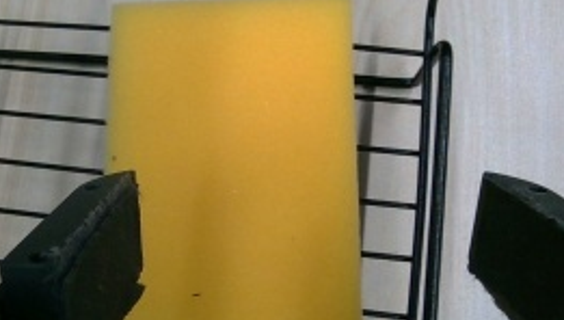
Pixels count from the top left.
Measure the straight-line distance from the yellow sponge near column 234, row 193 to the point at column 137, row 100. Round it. About 4 centimeters, straight-line.
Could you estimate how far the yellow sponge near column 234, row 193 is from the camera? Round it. Its depth is about 13 centimeters.
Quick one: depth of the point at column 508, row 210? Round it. Close to 9 centimeters.
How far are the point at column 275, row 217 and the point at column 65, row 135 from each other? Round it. Just about 12 centimeters.
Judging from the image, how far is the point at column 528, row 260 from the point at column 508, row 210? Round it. I get 1 centimeter.
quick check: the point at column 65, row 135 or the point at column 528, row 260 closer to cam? The point at column 528, row 260, by the look of it.
